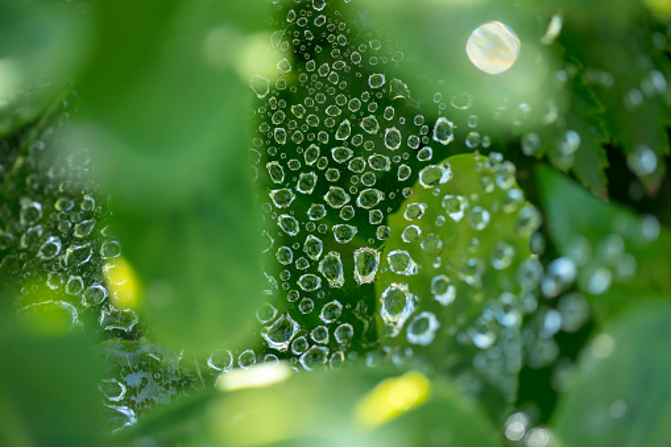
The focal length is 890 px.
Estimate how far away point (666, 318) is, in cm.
6.4
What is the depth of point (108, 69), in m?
0.057
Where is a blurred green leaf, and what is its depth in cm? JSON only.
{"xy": [460, 273], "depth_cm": 7.6}
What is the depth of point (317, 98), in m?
0.097
